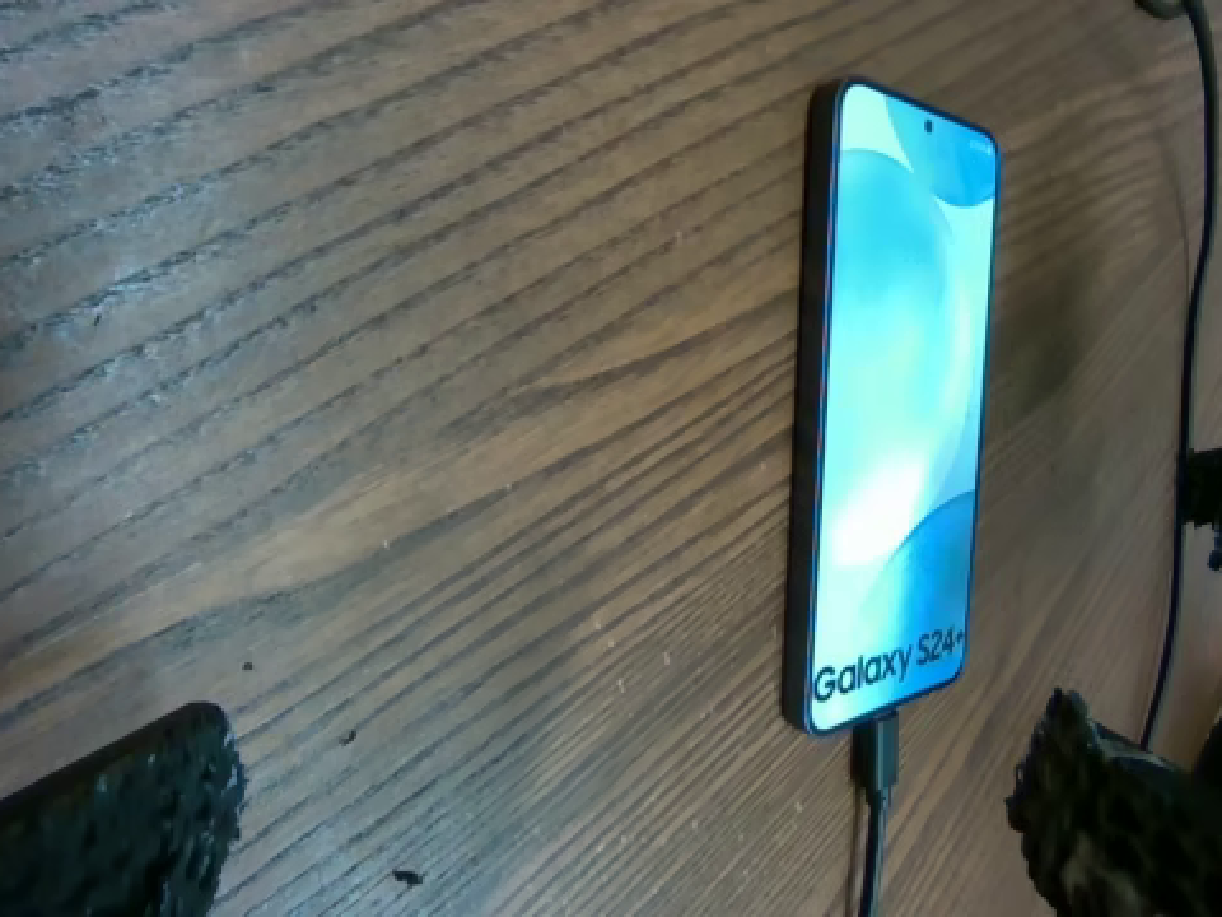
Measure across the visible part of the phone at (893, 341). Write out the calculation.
Actual span ≈ 15.6 cm
Edge pixels: (877, 714), (905, 99)
Apparent span = √((905 - 877)² + (714 - 99)²) = 616 px
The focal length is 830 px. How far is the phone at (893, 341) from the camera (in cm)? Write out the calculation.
Distance = focal length · actual span / apparent span = 830 · 15.6 / 616 = 21.0 cm
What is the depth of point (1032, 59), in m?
0.257
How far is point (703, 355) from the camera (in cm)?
17.6
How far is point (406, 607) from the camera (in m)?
0.137
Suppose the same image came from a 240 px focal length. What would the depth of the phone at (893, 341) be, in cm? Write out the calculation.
Distance = focal length · actual span / apparent span = 240 · 15.6 / 616 = 6.1 cm
